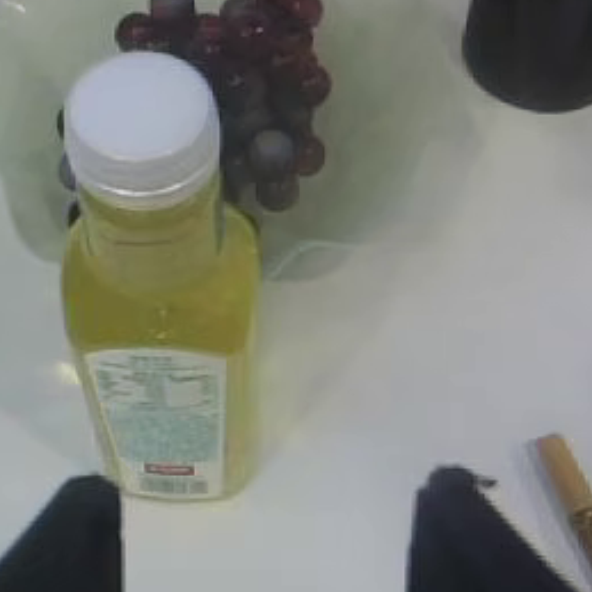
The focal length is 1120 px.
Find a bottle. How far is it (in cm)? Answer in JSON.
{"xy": [158, 307], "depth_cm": 32.7}
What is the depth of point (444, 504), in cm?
11.1
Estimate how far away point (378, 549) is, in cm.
42.9
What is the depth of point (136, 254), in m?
0.31
